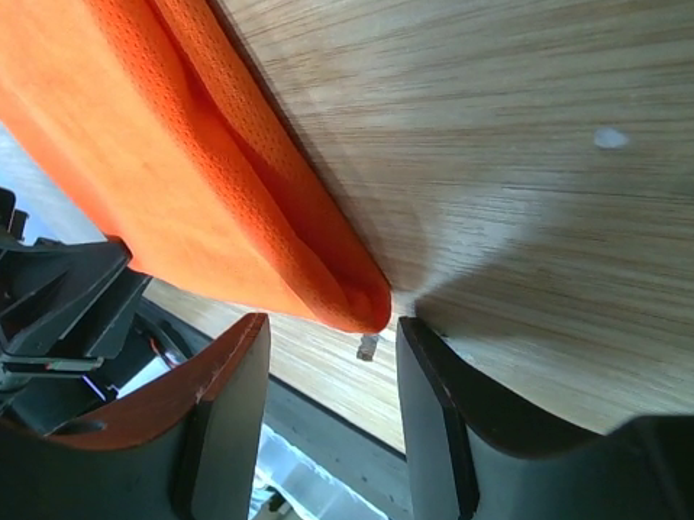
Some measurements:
whats the distance gripper tips -> the orange cloth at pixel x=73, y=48
A: 13.9 cm B: 19.7 cm C: 27.9 cm D: 9.8 cm
-> D
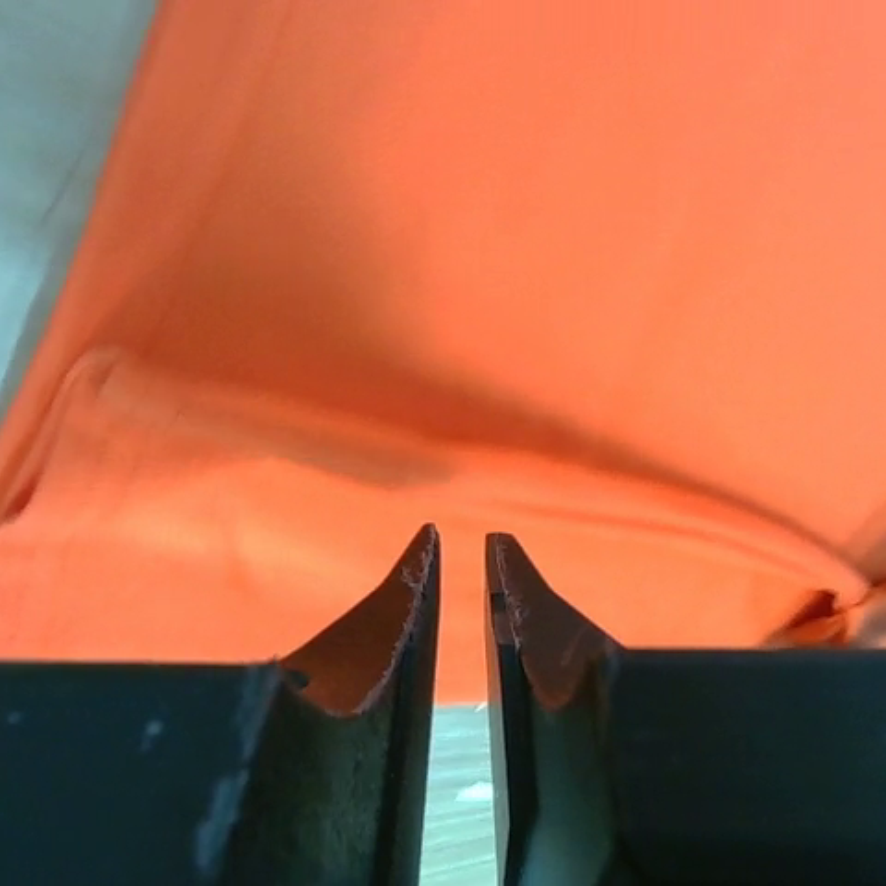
whats the distance gripper tips -> the orange cloth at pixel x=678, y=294
A: 10.3 cm B: 17.2 cm C: 28.7 cm D: 6.2 cm
-> A
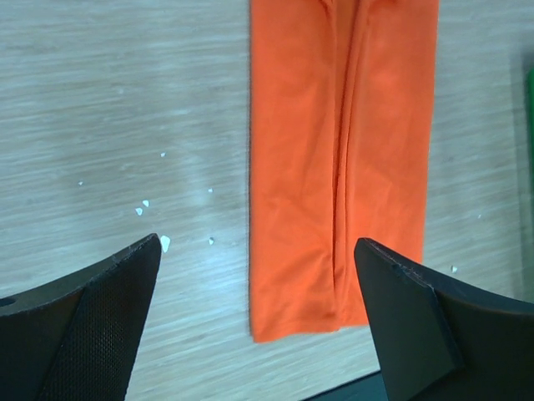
whats the distance gripper tips -> the small white scrap at pixel x=168, y=241
A: 5.0 cm B: 21.4 cm C: 10.3 cm
-> B
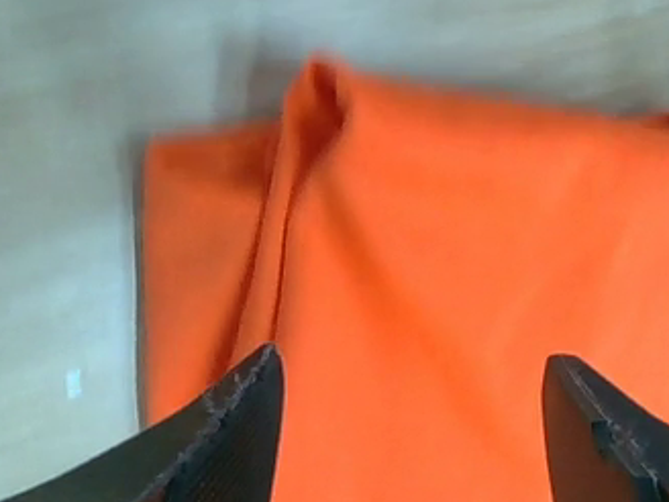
whats the distance gripper tips -> the orange cloth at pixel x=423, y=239
A: 5.4 cm B: 7.8 cm
-> B
